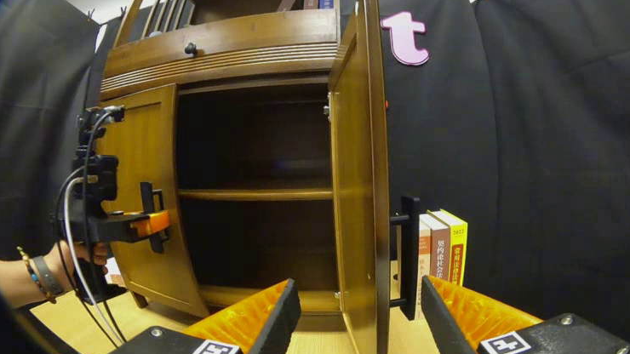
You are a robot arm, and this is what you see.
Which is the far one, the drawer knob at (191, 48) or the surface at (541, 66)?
surface at (541, 66)

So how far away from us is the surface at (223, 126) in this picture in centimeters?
81.8

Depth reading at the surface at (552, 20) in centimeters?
54.0

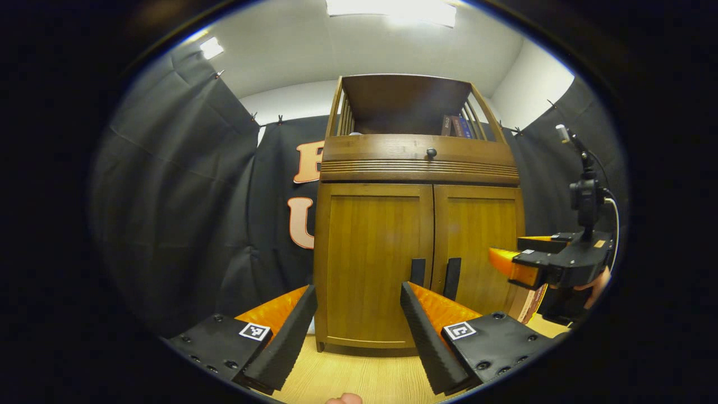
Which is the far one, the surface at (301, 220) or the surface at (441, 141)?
surface at (301, 220)

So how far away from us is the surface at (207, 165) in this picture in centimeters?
67.4

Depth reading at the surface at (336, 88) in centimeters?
60.9

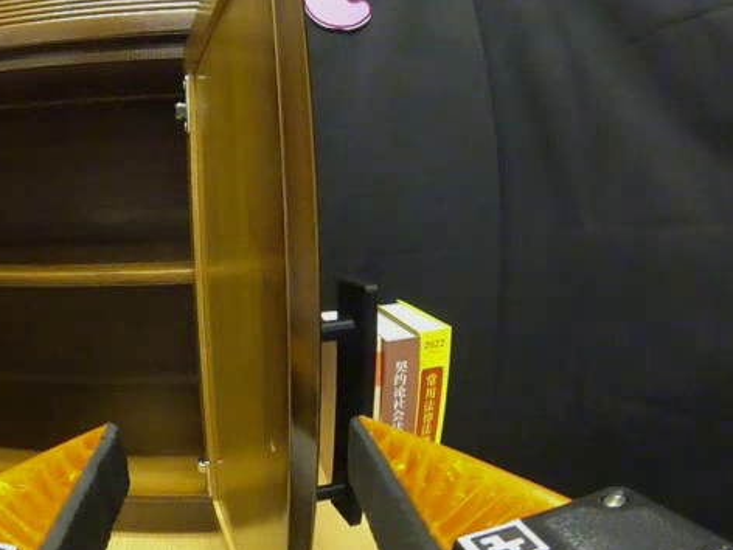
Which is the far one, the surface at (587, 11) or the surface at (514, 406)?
surface at (514, 406)

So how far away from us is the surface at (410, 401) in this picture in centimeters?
56.5

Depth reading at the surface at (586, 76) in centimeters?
90.0

